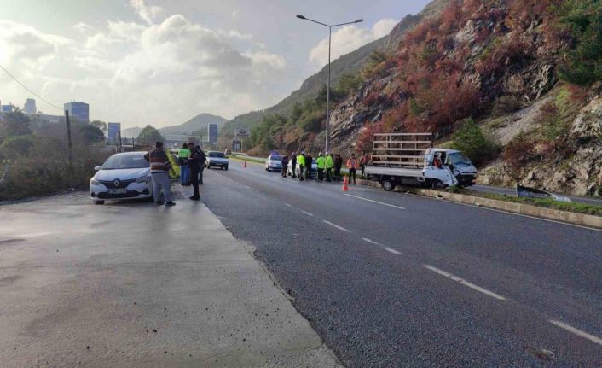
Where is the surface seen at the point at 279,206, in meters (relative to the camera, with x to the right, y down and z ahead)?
(-0.64, 0.65, 12.73)

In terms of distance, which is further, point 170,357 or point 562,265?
point 562,265

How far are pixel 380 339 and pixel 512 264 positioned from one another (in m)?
3.59

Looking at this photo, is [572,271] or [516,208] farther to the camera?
[516,208]

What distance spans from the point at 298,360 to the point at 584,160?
71.7 feet

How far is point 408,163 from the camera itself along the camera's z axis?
18719 millimetres

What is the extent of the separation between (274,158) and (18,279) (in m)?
30.5

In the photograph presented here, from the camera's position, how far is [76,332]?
3666mm

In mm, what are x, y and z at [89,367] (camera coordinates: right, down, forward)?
(-1520, 1320, 3105)

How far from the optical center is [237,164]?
50.8 meters

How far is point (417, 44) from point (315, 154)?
18.1 metres

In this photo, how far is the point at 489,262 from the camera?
251 inches

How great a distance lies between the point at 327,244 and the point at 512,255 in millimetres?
2982

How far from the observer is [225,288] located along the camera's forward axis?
496 centimetres

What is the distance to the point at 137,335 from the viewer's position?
363cm

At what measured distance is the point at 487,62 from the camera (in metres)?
37.5

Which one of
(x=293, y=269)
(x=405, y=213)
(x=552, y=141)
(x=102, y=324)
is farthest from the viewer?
(x=552, y=141)

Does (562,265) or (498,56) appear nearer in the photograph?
(562,265)

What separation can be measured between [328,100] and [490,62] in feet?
52.8

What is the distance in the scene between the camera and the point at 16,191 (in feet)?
45.8

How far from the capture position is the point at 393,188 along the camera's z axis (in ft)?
64.6

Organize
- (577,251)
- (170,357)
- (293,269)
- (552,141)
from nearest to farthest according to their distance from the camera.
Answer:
(170,357)
(293,269)
(577,251)
(552,141)

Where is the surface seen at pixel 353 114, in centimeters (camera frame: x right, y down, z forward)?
(664, -875, 5462)
